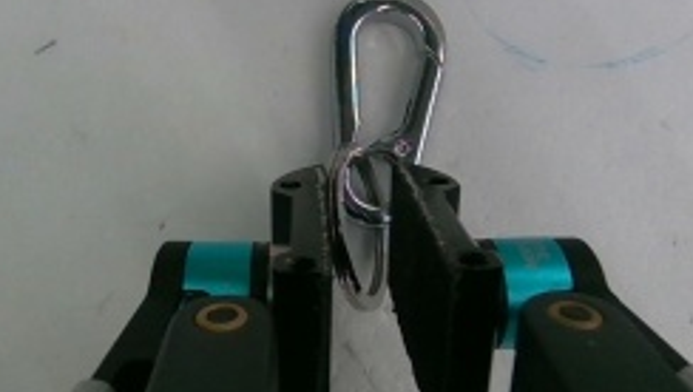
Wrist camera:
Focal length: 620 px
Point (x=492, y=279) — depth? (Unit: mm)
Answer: 72 mm
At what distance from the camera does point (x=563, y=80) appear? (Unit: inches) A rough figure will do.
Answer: 5 in
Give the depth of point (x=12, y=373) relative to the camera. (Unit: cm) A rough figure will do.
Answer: 11 cm
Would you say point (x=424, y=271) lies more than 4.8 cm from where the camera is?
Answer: Yep
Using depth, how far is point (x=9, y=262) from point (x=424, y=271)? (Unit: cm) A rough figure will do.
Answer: 8 cm
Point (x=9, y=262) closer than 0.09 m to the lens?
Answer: Nope
